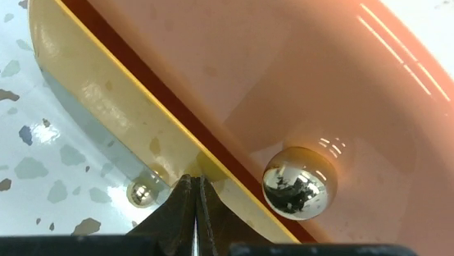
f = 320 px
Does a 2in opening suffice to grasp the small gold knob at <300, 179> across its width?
Yes.
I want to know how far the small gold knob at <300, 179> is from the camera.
Roughly 97mm.
